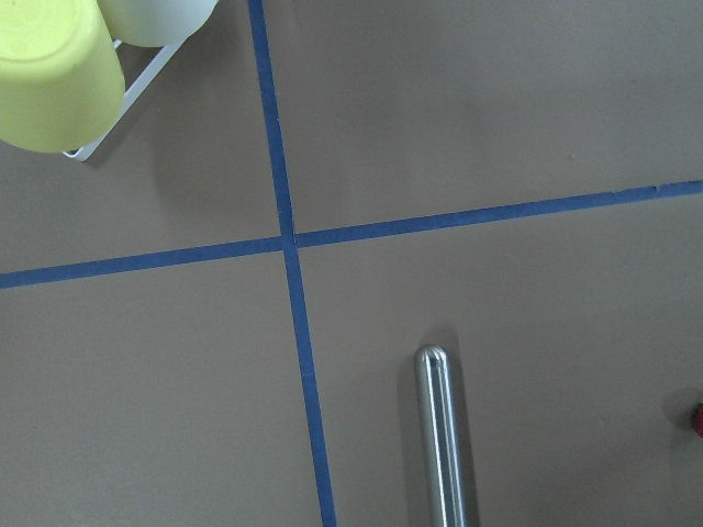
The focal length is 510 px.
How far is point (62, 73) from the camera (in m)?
0.203
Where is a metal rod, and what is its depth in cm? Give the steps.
Location: (437, 417)
Edges: (424, 438), (456, 435)
Size in the image = sqrt((456 - 424)^2 + (438 - 435)^2) = 32 px
True size ≈ 2.3 cm
Distance = focal length * true size / size in the image = 510 * 2.3 / 32 = 36.7 cm
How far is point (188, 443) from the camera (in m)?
0.350
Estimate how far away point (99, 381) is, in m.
0.345
